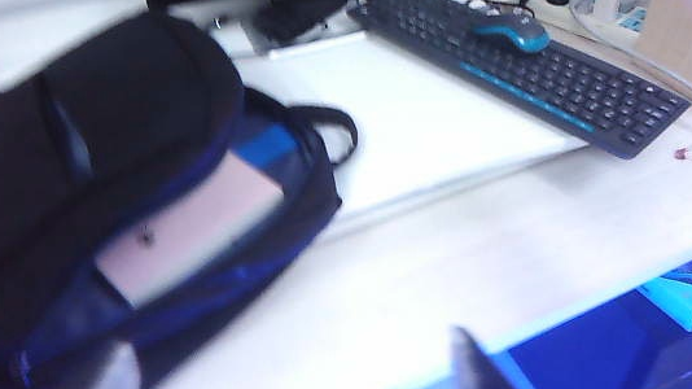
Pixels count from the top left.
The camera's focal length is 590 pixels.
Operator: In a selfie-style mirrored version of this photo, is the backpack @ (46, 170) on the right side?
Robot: Yes.
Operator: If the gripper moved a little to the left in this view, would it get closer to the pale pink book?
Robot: Yes.
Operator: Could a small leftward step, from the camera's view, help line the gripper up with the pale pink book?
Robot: Yes.
